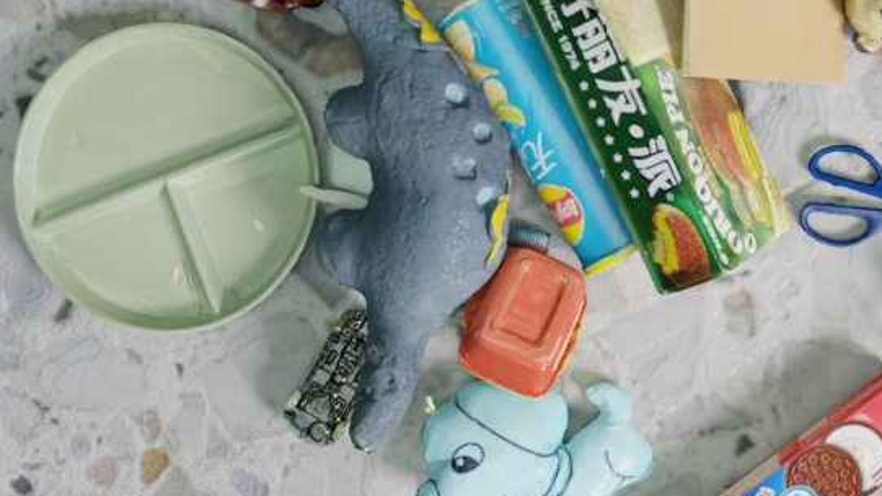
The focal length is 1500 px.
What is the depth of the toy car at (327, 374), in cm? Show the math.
Edge pixels: (366, 311), (294, 431)
True size ≈ 10.2 cm
Size in the image = √((366 - 294)² + (431 - 311)²) = 140 px
Distance = focal length × true size / size in the image = 1500 × 10.2 / 140 = 109.3 cm
